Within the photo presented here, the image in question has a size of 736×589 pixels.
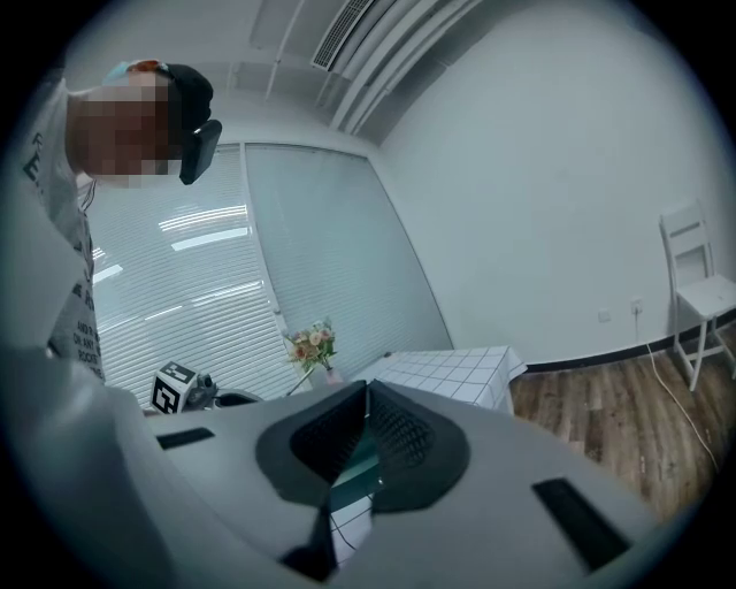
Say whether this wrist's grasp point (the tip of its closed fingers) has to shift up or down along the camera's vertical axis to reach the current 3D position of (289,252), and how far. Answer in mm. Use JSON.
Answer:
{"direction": "up", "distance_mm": 277}

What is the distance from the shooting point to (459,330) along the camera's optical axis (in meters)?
1.292

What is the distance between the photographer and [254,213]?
79.0 cm

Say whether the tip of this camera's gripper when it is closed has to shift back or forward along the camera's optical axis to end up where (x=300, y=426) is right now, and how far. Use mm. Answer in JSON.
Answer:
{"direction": "back", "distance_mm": 49}

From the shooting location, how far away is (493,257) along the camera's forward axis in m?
1.046

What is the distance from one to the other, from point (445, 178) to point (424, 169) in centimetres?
21.9

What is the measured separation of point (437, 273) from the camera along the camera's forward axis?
1346 millimetres

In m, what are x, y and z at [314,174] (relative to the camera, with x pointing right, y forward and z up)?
(-0.389, 1.068, 0.869)

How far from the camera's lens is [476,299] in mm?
1171

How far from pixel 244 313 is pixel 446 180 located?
159.8cm

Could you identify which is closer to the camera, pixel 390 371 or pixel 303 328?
pixel 390 371

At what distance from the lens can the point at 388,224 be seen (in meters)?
1.306

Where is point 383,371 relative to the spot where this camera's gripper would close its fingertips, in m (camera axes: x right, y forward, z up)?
(0.074, 0.641, -0.290)

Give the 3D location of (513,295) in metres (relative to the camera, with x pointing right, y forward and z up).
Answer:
(1.003, 0.999, 0.002)

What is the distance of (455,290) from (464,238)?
1.309 ft

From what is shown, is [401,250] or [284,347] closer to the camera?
[284,347]

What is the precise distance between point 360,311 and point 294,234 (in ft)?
1.859

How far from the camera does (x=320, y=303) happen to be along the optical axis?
86.5cm

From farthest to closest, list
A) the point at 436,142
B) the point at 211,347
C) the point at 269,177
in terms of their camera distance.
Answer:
the point at 436,142 → the point at 269,177 → the point at 211,347

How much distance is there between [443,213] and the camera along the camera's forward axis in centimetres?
122.5

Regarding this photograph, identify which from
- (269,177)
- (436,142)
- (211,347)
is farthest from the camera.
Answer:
(436,142)

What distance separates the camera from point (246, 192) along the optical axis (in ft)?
2.521

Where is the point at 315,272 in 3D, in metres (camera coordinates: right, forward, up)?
(-0.283, 0.895, 0.124)

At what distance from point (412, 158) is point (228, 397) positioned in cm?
188.4

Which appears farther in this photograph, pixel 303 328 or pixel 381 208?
pixel 381 208

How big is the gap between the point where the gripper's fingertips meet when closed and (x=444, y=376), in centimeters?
48.8

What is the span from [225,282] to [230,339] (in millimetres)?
259
